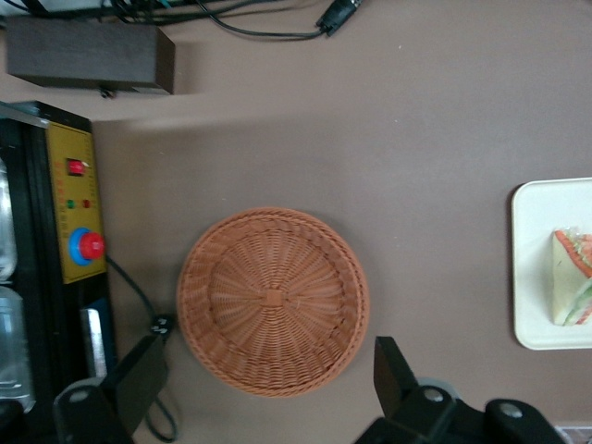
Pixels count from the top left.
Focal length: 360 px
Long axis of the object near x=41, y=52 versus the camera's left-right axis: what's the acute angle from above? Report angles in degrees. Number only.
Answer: 5
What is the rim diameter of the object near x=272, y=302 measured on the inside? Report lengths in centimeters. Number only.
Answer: 27.4
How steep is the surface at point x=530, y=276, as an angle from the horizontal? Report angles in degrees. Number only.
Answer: 1
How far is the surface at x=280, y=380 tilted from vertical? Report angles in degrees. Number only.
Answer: 40
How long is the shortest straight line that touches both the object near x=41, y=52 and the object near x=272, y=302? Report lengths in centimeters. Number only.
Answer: 22.0
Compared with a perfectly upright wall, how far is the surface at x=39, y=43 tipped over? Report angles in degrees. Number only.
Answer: 88
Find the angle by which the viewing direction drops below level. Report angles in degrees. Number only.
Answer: 84
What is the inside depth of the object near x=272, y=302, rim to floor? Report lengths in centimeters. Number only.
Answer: 4.3
